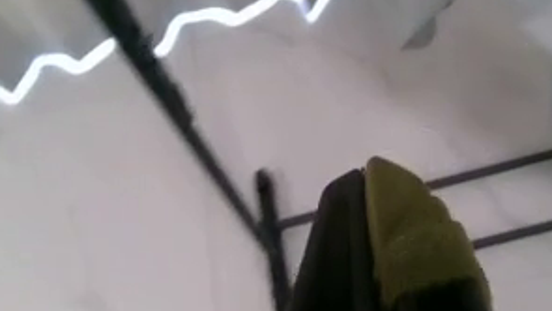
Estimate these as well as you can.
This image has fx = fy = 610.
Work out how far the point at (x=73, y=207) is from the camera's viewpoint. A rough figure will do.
1.4 metres

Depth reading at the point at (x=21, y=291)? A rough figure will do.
1.3 metres

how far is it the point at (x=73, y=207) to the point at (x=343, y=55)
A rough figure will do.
0.7 metres

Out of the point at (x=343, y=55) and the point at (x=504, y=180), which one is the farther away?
the point at (x=343, y=55)

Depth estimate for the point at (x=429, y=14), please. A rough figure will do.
0.8 metres

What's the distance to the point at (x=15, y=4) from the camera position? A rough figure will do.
1.5 metres

